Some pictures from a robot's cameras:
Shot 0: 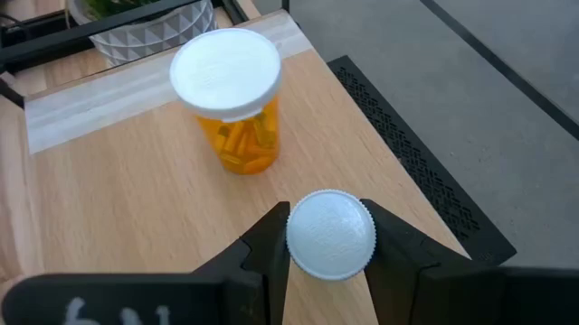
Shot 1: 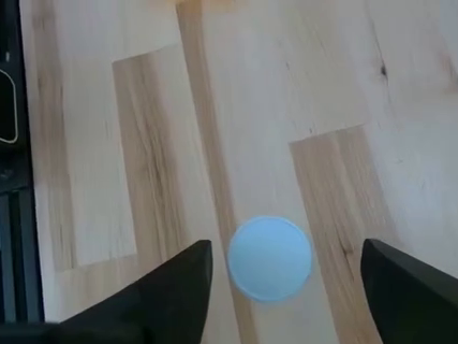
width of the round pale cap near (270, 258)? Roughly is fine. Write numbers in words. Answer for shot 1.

twenty-six millimetres

